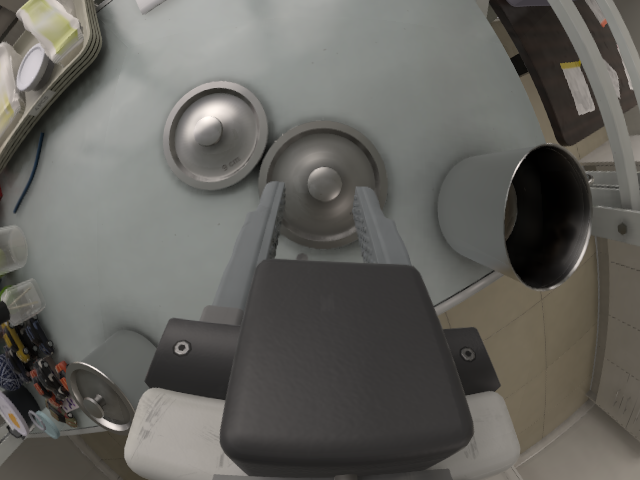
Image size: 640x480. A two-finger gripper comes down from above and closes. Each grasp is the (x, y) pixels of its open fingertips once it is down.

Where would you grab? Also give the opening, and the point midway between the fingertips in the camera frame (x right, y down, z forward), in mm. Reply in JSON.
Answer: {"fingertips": [[198, 158], [227, 110]], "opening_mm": 46, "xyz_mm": [-88, -87, 210]}

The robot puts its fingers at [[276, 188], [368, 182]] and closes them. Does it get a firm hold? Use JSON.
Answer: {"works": true}

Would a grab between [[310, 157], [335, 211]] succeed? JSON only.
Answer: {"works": true}

